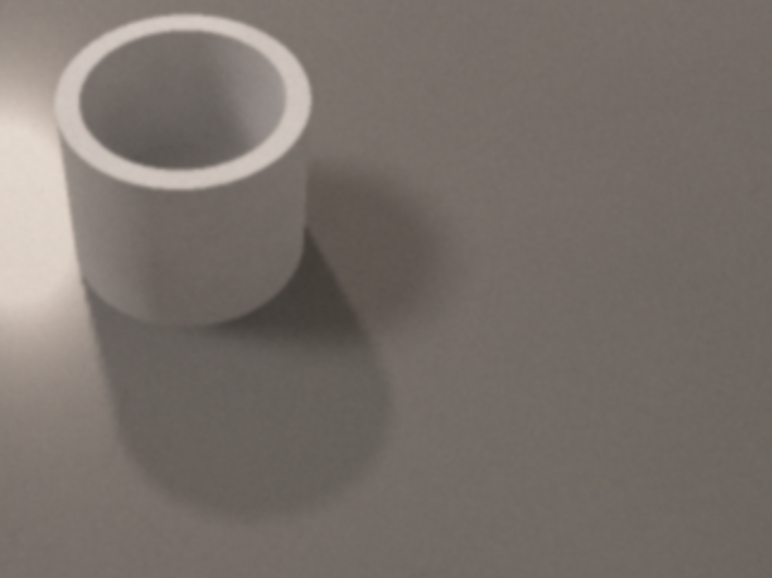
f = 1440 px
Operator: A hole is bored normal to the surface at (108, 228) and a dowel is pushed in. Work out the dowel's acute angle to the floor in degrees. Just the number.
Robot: 1
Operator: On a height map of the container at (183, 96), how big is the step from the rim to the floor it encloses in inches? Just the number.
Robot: 1
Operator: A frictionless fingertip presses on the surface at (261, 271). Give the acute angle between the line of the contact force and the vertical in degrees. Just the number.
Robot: 89
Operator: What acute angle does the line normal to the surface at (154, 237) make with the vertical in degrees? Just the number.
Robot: 89
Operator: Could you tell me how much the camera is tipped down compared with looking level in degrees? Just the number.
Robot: 50
